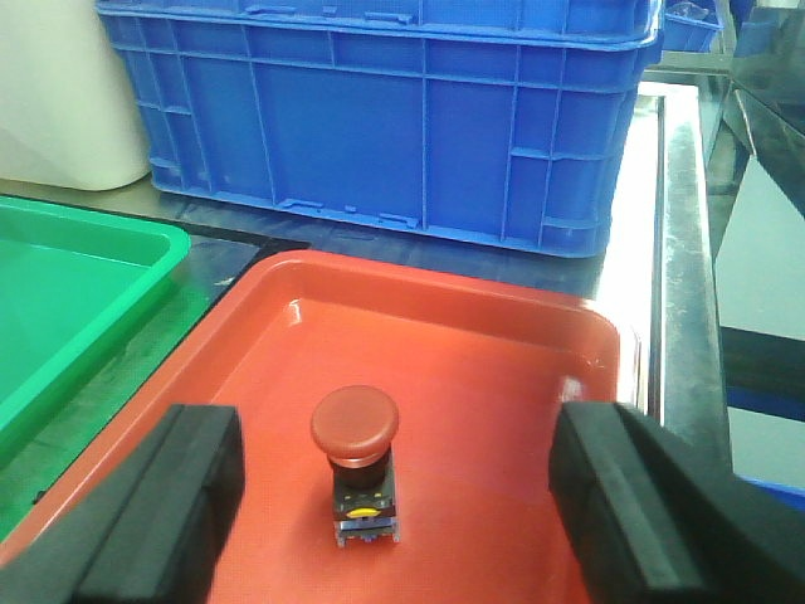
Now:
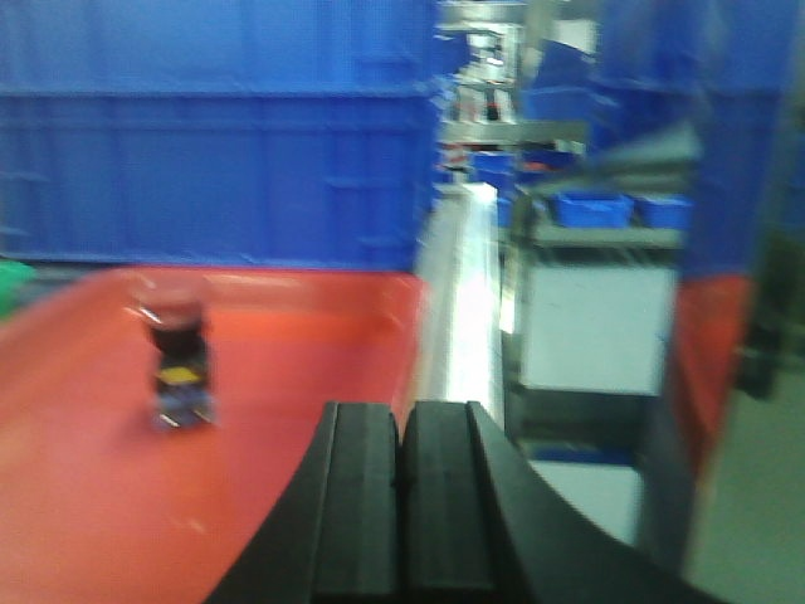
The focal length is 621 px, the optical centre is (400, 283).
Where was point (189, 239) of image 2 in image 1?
[341, 191]
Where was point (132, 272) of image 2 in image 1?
[289, 262]
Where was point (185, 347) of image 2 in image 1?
[368, 479]
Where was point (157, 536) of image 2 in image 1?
out of view
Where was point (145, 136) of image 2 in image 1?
[294, 75]
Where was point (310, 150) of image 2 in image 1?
[491, 108]
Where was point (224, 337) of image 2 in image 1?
[391, 368]
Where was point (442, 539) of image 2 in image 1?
on the gripper
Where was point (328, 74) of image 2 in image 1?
[528, 14]
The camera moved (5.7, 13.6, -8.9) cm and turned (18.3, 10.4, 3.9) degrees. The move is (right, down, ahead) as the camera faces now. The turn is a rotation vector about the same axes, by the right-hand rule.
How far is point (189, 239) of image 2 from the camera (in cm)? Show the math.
In image 1: (341, 191)
Lens distortion: small
Without the rotation = (341, 191) rotated by (-18.3, -10.4, -3.9) degrees = (223, 400)
Parallax in y = 400 − 239 = 161 px
Pixels from centre = 400 − 283 = 117 px
Depth = (focal length × move down − pixels from centre × move ahead) / parallax = (621 × 13.6 − 117 × (-8.9)) / 161 = (8445.6 − (-1041.3)) / 161 = 9486.9 / 161 = 58.9 cm
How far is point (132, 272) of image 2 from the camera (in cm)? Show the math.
In image 1: (289, 262)
Lens distortion: small
Without the rotation = (289, 262) rotated by (-18.3, -10.4, -3.9) degrees = (164, 483)
Parallax in y = 483 − 272 = 211 px
Pixels from centre = 483 − 283 = 200 px
Depth = (focal length × move down − pixels from centre × move ahead) / parallax = (621 × 13.6 − 200 × (-8.9)) / 211 = (8445.6 − (-1780)) / 211 = 10225.6 / 211 = 48.5 cm
